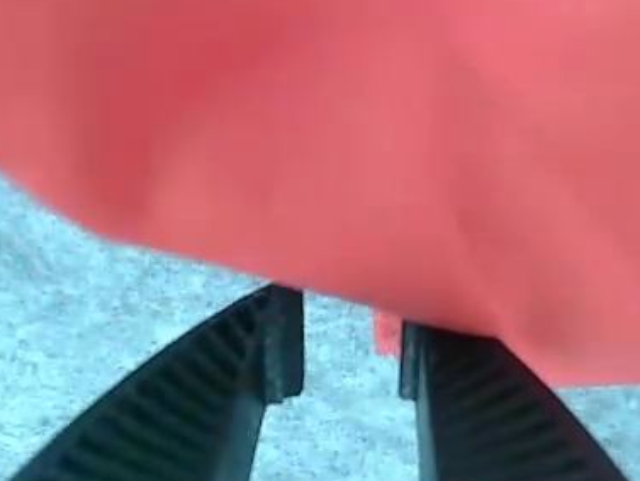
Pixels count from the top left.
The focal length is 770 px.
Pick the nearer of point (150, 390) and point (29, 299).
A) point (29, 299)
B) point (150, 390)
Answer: B) point (150, 390)
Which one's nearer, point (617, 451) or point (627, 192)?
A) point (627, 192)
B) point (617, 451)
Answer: A) point (627, 192)
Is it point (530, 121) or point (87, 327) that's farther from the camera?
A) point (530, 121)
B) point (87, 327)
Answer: B) point (87, 327)
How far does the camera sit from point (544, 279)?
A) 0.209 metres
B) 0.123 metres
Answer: B) 0.123 metres
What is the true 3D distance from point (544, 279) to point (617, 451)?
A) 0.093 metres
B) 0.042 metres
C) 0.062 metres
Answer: C) 0.062 metres
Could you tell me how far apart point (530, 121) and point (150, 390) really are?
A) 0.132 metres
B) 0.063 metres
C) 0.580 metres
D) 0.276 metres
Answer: B) 0.063 metres
